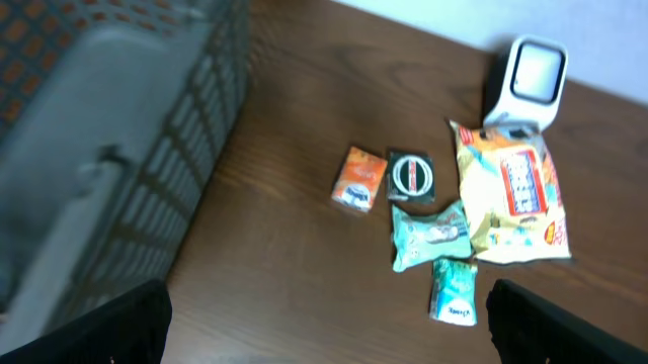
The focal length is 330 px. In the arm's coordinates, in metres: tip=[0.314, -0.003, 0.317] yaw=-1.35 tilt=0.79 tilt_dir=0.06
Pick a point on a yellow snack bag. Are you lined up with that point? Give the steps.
Yellow snack bag: pixel (509, 191)
Where the gripper would land, going straight down: (282, 291)
Gap right in the image ≈ 0.289 m
Gap up in the image ≈ 0.129 m
Image right, in the arm's axes = (cos(yaw), sin(yaw)) = (cos(-1.35), sin(-1.35)) = (0.219, -0.976)
Image up, in the arm's axes = (-sin(yaw), cos(yaw)) = (0.976, 0.219)
Move = gap right · image right + gap up · image up = 0.289 · (0.219, -0.976) + 0.129 · (0.976, 0.219) = (0.189, -0.254) m
Target = tip + move = (0.314, -0.003) + (0.189, -0.254) = (0.503, -0.257) m
Length of the move = √(0.189² + (-0.254)²) = 0.317 m
Lined up (within 0.02 m)? 0.317 ≥ 0.02, so no
